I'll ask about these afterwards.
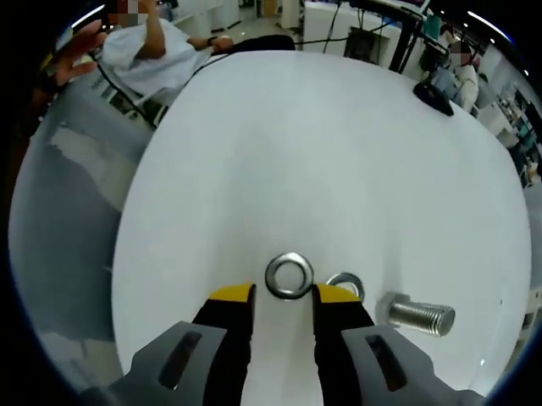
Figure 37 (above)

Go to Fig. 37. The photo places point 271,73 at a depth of 22 cm.
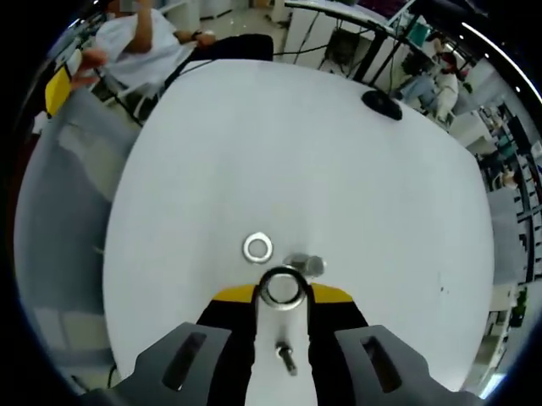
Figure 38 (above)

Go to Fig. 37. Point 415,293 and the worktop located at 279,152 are 18 cm apart.
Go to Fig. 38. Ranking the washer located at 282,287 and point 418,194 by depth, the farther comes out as point 418,194.
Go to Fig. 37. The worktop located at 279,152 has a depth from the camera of 16 cm.
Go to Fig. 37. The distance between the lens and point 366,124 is 18 cm.
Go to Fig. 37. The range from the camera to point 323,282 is 12 cm.
